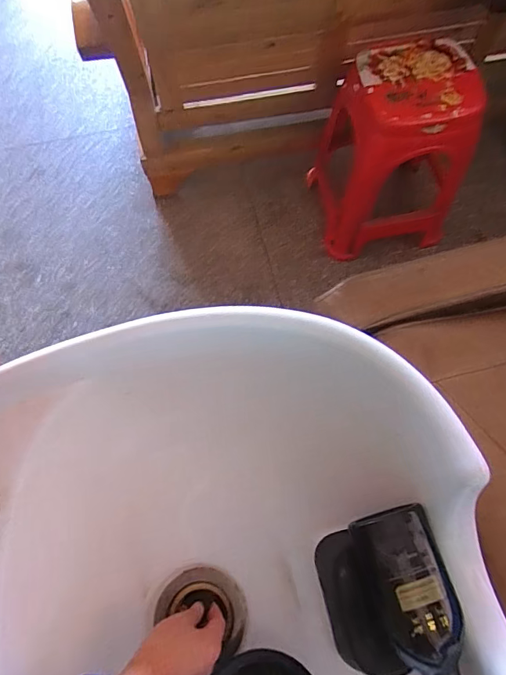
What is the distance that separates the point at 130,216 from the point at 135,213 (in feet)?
0.061

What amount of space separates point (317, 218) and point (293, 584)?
1147mm

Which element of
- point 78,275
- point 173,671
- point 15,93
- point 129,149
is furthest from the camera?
point 15,93

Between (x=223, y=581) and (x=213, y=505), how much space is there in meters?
0.098

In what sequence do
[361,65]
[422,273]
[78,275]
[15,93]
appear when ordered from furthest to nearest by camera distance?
1. [15,93]
2. [78,275]
3. [361,65]
4. [422,273]

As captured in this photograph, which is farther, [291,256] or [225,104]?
[291,256]

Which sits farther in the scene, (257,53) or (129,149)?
(129,149)

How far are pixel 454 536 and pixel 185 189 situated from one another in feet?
4.161

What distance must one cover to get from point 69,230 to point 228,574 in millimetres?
1228

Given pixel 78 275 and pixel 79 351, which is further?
pixel 78 275

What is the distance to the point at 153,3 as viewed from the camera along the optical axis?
33.76 inches

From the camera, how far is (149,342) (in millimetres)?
412

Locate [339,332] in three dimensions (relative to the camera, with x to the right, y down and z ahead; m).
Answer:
(0.081, -0.005, 0.389)

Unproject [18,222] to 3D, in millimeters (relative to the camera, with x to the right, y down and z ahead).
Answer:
(-785, -386, 1382)

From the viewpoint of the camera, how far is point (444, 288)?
1.689 feet

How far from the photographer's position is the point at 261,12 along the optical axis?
2.996 ft

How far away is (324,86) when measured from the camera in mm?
1169

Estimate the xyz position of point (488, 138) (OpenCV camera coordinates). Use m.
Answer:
(0.800, -0.675, 1.388)

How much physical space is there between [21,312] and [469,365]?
1248 mm

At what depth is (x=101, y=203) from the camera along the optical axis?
1422mm

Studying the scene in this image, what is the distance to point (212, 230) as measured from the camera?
52.77 inches

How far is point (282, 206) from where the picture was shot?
4.555ft

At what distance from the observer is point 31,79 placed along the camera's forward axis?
1.673 meters
